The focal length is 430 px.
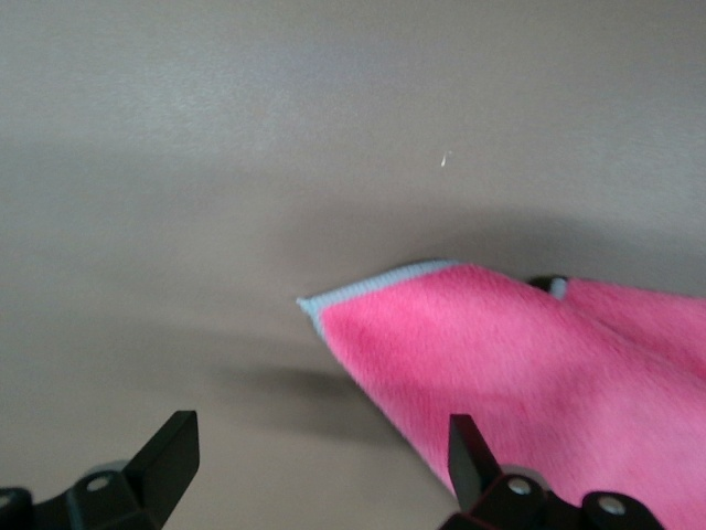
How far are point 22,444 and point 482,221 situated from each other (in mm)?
262

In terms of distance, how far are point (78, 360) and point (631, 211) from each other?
270 millimetres

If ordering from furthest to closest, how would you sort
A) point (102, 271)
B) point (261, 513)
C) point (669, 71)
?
point (261, 513) → point (102, 271) → point (669, 71)

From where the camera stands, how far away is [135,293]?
204 millimetres

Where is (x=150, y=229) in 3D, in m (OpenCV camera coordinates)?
(-0.095, -0.017, 0.197)

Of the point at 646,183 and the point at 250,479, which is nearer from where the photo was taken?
the point at 646,183

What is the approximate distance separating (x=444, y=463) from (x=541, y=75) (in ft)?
0.581

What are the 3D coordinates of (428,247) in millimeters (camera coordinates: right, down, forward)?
(33, -8, 191)

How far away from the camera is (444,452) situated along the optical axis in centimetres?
20.1

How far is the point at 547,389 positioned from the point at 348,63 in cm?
16.4

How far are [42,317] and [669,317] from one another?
0.966 ft

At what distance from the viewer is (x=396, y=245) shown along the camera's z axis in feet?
0.630

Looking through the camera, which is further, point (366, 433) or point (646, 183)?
point (366, 433)

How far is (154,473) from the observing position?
4.60 inches

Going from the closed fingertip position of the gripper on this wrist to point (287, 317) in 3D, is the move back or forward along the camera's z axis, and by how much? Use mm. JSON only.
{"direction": "forward", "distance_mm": 38}

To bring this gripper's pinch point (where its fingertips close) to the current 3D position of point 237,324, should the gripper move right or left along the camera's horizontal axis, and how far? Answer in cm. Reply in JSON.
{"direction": "left", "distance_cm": 4.6}

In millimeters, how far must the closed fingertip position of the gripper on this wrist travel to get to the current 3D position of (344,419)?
49

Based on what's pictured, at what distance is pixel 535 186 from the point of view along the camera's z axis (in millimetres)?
183

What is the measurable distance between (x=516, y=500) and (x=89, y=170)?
0.690ft

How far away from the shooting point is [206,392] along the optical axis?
0.695 ft

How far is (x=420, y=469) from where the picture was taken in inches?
8.40

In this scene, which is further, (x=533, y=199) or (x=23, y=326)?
(x=23, y=326)

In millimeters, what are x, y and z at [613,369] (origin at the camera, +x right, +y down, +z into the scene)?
(109, 43, 178)

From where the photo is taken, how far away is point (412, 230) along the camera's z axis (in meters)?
0.190

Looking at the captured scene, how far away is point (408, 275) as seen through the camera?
0.626ft

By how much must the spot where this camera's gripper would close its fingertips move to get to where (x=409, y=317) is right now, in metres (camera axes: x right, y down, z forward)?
(0.035, -0.037, 0.029)

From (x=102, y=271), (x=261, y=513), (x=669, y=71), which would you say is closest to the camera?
(x=669, y=71)
